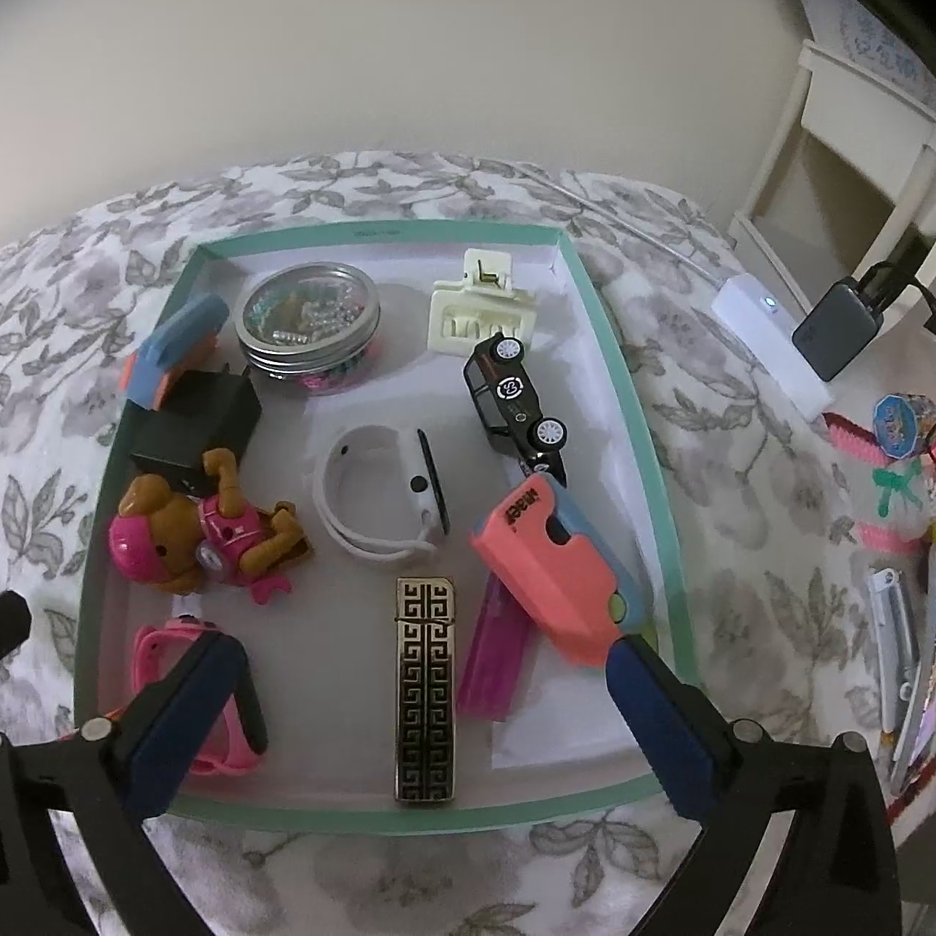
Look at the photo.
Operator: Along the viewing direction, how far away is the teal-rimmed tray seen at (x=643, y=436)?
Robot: Approximately 17.4 centimetres.
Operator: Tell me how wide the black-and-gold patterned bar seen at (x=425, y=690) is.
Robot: Approximately 2.0 centimetres.
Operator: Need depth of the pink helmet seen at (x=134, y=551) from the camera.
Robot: Approximately 13.8 centimetres.
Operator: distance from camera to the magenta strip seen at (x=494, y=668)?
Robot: Approximately 15.2 centimetres.
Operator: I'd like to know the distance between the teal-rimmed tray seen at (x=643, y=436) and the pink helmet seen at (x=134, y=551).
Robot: Approximately 20.9 centimetres.
